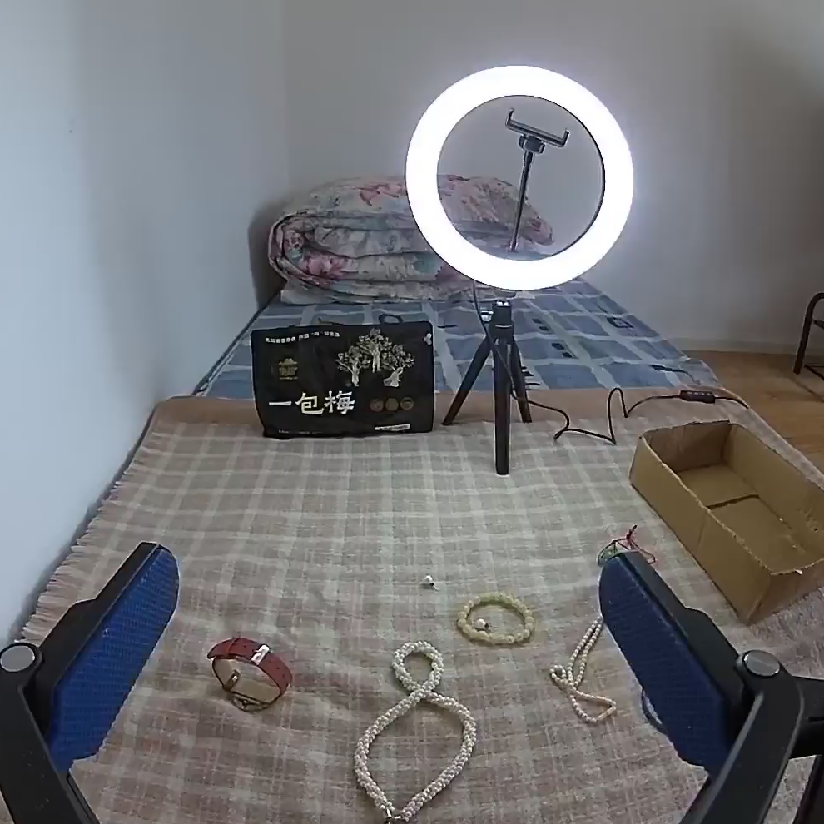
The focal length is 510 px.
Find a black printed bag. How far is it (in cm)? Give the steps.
Pixel: (341, 381)
Edges: (251, 385), (433, 374)
Size in the image = √((433 - 251)² + (385 - 374)²) = 182 px
Actual size ≈ 23.5 cm
Distance from the camera = focal length · actual size / size in the image = 510 · 23.5 / 182 = 65.9 cm
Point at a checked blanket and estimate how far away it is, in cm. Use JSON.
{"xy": [299, 512], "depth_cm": 53.0}
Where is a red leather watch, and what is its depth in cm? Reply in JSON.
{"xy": [249, 669], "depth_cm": 31.4}
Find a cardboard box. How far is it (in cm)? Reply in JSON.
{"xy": [745, 518], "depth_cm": 46.6}
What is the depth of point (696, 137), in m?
1.475
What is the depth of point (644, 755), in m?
0.260
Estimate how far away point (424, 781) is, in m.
0.267
